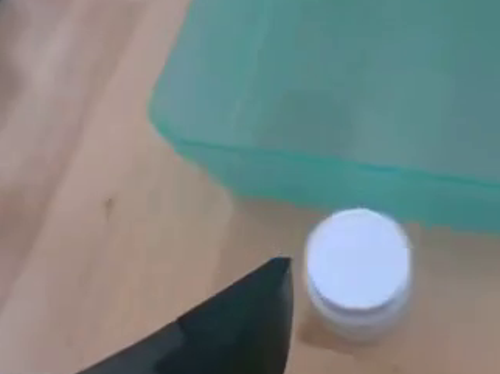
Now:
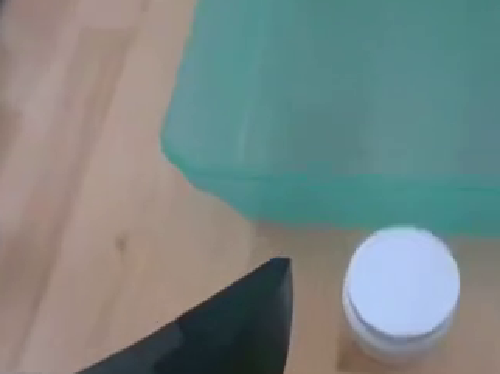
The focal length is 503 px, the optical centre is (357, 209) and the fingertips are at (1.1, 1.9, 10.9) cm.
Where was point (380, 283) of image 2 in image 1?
[337, 259]
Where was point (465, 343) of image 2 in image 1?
[420, 324]
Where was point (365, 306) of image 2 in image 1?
[322, 281]
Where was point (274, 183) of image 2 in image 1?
[250, 158]
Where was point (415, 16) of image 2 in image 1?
[411, 15]
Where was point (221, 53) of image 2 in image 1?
[217, 33]
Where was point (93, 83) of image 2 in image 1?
[98, 49]
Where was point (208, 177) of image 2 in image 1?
[194, 148]
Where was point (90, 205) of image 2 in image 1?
[84, 166]
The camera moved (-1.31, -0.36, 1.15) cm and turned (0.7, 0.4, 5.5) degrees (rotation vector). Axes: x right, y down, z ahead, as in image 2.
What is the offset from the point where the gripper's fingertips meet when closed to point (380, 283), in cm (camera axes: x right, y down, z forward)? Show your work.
In image 1: (337, 259)
Lens distortion: small
Without the rotation = (337, 259) rotated by (-0.7, -0.4, -5.5) degrees = (339, 267)
Shift in x = 339 − 380 = -41 px
Pixels from centre = 339 − 357 = -18 px
Depth = (focal length × move right − pixels from centre × move ahead) ÷ shift = (503 × (-1.31) − (-18) × 1.15) ÷ (-41) = (-658.93 − (-20.7)) ÷ (-41) = -638.23 ÷ (-41) = 15.6 cm
Right of the camera = (x − centre x) × depth ÷ focal length = (380 − 357) × 15.6 ÷ 503 = 0.7 cm
Down from the camera = (y − centre y) × depth ÷ focal length = (283 − 209) × 15.6 ÷ 503 = 2.3 cm
From the fingertips = (right, down, depth) − fingertips = (0.7, 2.3, 15.6) − (1.1, 1.9, 10.9) = (-0.4, 0.4, 4.7) cm
Between the fingers? no
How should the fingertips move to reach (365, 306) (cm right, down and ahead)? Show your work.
In image 1: (322, 281)
Lens distortion: small
Without the rotation = (322, 281) rotated by (-0.7, -0.4, -5.5) degrees = (326, 291)
Shift in x = 326 − 365 = -39 px
Pixels from centre = 326 − 357 = -31 px
Depth = (focal length × move right − pixels from centre × move ahead) ÷ shift = (503 × (-1.31) − (-31) × 1.15) ÷ (-39) = (-658.93 − (-35.65)) ÷ (-39) = -623.28 ÷ (-39) = 16.0 cm
Right of the camera = (x − centre x) × depth ÷ focal length = (365 − 357) × 16.0 ÷ 503 = 0.3 cm
Down from the camera = (y − centre y) × depth ÷ focal length = (306 − 209) × 16.0 ÷ 503 = 3.1 cm
From the fingertips = (right, down, depth) − fingertips = (0.3, 3.1, 16.0) − (1.1, 1.9, 10.9) = (-0.8, 1.2, 5.1) cm
Between the fingers? no
